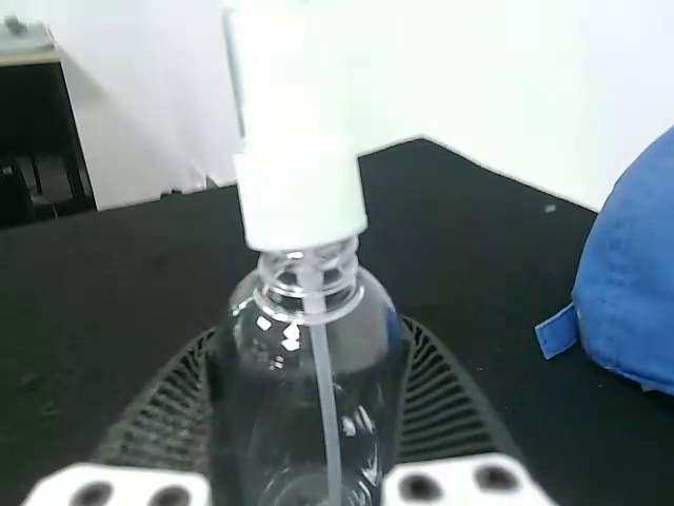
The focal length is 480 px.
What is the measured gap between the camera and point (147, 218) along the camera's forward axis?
1.154 feet

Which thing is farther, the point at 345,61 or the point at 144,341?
the point at 345,61

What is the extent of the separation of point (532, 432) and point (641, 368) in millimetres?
57

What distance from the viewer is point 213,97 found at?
1.178 meters

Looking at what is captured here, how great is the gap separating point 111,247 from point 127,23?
4.473ft

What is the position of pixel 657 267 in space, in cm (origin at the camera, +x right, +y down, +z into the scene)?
(13.6, 0.8, 20.0)

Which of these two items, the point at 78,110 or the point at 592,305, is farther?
the point at 78,110

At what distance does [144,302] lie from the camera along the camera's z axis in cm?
26.8

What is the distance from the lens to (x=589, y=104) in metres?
0.394

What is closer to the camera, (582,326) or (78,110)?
(582,326)

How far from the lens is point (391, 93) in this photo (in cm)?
60.9

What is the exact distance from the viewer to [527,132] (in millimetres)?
449

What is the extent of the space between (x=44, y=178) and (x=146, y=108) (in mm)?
396

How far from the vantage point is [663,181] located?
20.6 centimetres

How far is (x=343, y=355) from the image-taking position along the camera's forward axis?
0.108m

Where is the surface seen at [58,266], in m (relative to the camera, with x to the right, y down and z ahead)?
(-0.169, 0.011, 0.299)

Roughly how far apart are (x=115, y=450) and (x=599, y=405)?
205 mm

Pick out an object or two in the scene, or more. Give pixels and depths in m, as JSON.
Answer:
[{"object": "spray-topped bottle", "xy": [300, 357], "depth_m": 0.108}]
